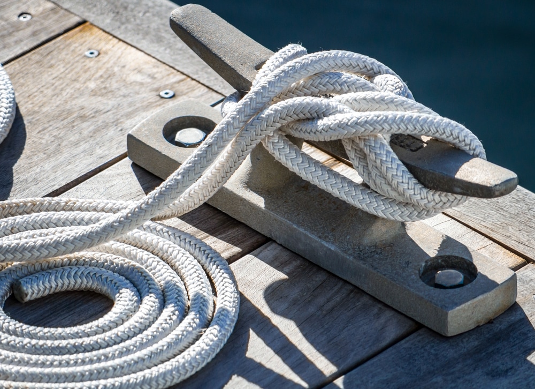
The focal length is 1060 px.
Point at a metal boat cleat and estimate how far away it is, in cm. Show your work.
Pixel: (328, 216)
Opposite edges: (186, 101), (507, 307)
Apparent span = √((507 − 186)² + (307 − 101)²) = 381 px
Real span ≈ 25.0 cm
Distance = focal length × real span / apparent span = 1060 × 25.0 / 381 = 69.6 cm
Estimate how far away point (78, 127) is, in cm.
84.3
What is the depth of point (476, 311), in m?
0.658
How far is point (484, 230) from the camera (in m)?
0.738
